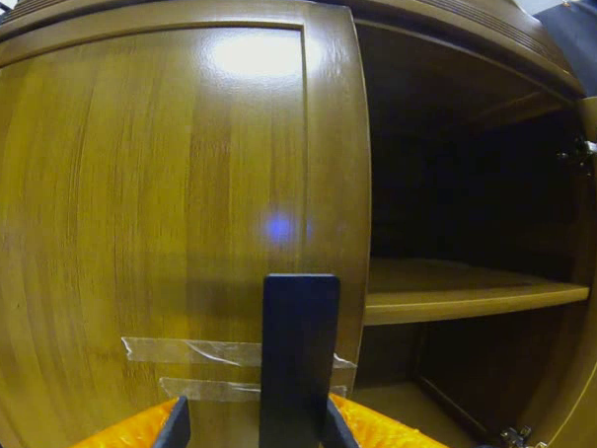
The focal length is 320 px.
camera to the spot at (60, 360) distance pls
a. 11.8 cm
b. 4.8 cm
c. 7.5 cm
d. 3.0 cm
a
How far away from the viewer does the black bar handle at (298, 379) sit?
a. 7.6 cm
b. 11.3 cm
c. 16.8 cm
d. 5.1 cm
b
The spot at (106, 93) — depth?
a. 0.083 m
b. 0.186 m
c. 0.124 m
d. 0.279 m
c
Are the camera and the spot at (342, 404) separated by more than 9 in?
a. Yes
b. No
b
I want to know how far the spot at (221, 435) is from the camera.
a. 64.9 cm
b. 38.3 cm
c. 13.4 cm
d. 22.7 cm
c
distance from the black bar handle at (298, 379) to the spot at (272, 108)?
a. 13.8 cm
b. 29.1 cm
a
